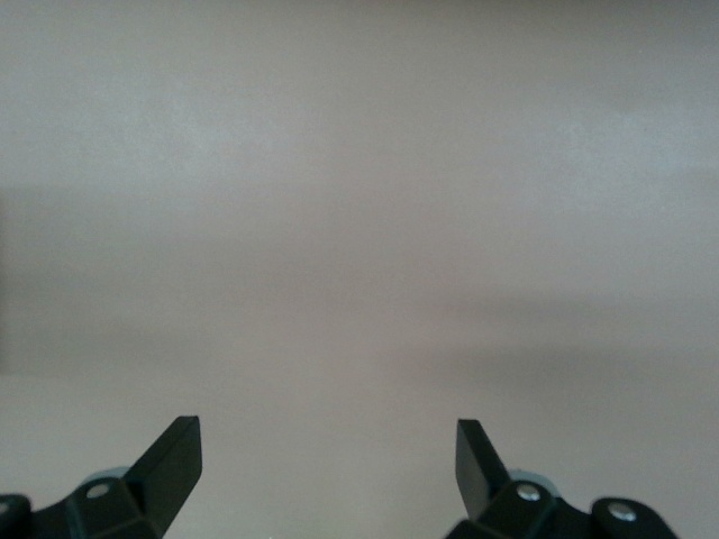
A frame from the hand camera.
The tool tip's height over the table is 407 mm.
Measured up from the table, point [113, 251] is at 0 mm.
